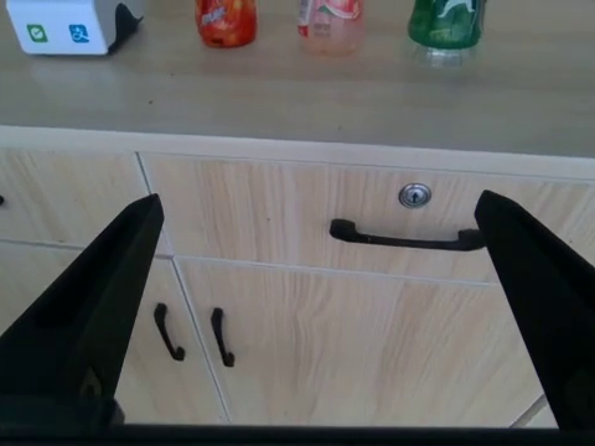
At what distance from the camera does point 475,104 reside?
0.34m

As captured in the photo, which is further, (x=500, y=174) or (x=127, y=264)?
(x=500, y=174)

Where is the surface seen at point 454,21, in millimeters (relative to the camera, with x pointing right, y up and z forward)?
(134, 173, 348)

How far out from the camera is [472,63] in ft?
1.29

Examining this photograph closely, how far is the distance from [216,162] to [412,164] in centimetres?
14.8

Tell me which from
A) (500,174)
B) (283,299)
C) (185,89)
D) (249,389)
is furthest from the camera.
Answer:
(249,389)

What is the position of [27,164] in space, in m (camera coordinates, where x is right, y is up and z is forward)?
(-0.230, 0.050, 0.342)

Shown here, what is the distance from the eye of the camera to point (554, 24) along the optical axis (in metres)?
0.45

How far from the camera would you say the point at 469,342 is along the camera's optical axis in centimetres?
48.0

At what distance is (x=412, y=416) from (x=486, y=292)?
363 mm

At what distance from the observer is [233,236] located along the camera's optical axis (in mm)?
375

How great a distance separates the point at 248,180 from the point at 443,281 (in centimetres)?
21.6

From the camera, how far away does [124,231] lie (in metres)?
0.10

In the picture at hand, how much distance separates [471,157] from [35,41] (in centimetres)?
43.1

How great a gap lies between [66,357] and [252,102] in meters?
0.31

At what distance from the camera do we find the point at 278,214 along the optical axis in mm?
347

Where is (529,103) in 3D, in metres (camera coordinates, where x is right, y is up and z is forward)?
(0.197, 0.102, 0.345)

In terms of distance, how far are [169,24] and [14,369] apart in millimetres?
485

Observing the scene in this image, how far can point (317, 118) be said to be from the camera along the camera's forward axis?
1.101 feet

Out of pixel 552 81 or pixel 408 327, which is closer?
pixel 552 81

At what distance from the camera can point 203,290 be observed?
0.45 metres

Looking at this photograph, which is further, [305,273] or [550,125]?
[305,273]

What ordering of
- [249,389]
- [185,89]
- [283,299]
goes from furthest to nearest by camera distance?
[249,389] → [283,299] → [185,89]
